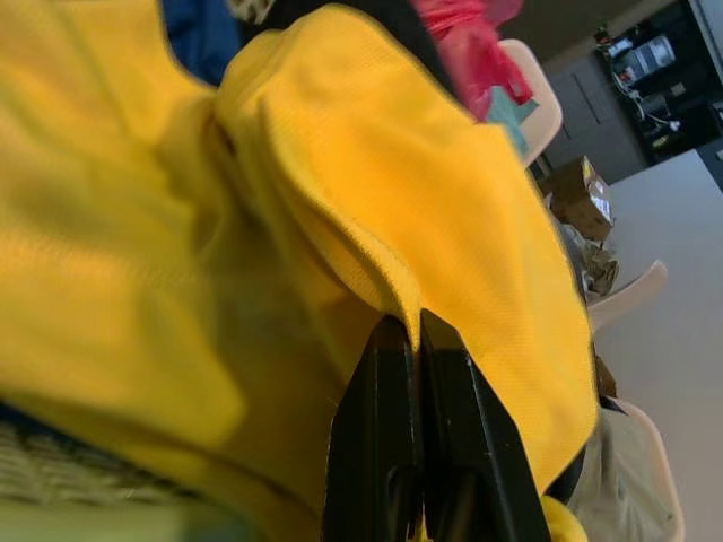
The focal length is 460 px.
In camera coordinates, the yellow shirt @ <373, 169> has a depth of 13.2cm.
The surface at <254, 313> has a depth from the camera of 11.9cm.
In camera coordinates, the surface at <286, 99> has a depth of 12.3cm.
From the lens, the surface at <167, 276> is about 12.2cm away.
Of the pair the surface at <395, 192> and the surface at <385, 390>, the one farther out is the surface at <395, 192>.
